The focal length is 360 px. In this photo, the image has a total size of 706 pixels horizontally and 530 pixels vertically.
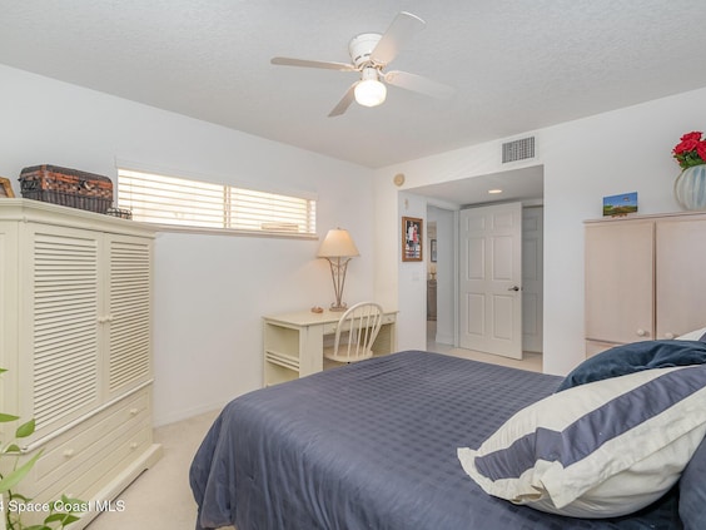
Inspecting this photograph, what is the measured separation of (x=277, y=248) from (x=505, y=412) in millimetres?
2543

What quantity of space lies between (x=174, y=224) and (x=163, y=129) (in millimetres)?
711

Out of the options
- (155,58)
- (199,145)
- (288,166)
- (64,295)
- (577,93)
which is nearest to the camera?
(64,295)

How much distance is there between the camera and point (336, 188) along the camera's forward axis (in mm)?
3896

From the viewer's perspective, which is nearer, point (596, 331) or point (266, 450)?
point (266, 450)

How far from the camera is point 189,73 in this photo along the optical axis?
217 centimetres

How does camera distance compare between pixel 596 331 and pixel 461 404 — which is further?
pixel 596 331

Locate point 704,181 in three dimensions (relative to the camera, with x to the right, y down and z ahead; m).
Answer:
(2.07, -0.50, 2.09)

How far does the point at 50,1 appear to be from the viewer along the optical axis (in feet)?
5.26

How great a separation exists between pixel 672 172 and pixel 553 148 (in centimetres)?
81

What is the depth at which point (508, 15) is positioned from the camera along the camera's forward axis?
1.64 metres

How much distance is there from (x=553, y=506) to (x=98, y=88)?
3.13 m

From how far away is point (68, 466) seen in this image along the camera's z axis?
1632 mm

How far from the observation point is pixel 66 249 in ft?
5.45

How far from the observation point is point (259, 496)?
1.24m

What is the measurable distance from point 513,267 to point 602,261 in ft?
6.86

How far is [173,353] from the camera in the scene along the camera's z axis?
2753 mm

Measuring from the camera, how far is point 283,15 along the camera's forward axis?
1665mm

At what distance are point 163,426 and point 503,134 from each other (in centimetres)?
361

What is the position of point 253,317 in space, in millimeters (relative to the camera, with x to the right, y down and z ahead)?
(-885, 467, 3219)

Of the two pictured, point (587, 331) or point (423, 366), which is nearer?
point (423, 366)

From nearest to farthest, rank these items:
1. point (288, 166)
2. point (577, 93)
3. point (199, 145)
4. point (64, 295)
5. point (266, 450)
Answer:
point (266, 450), point (64, 295), point (577, 93), point (199, 145), point (288, 166)

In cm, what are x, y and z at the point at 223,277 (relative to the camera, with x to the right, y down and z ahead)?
(-109, 10, 304)
